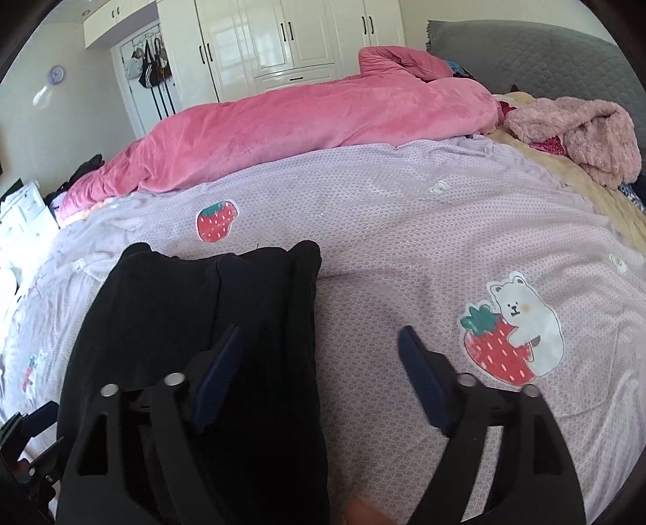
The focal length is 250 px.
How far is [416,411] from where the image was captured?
11.4 centimetres

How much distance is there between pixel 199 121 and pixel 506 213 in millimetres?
509

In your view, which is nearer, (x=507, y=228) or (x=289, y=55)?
(x=507, y=228)

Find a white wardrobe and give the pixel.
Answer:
(291, 36)

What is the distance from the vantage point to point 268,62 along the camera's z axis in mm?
1766

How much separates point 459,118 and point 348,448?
0.531m

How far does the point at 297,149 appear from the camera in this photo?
351 mm

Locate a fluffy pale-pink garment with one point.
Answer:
[582, 137]

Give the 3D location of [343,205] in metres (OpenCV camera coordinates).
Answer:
(0.024, -0.064, 0.258)

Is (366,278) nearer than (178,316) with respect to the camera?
No

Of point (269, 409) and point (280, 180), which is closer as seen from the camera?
point (269, 409)

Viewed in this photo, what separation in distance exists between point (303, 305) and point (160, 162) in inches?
18.92

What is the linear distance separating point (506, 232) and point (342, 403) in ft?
0.714

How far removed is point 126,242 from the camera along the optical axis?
29.9cm

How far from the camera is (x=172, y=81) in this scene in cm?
199.0

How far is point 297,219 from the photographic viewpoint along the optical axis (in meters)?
0.253

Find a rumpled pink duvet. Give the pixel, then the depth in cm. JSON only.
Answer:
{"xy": [307, 117], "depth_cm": 32.6}

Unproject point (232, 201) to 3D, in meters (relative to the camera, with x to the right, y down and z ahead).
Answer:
(-0.115, -0.083, 0.299)

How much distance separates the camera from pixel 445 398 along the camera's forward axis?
6.2 centimetres

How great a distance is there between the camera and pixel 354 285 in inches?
7.31

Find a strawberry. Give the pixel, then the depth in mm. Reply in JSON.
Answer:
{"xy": [496, 348], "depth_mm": 129}

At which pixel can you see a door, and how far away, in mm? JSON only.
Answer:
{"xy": [150, 112], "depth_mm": 2177}

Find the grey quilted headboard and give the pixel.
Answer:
(537, 52)
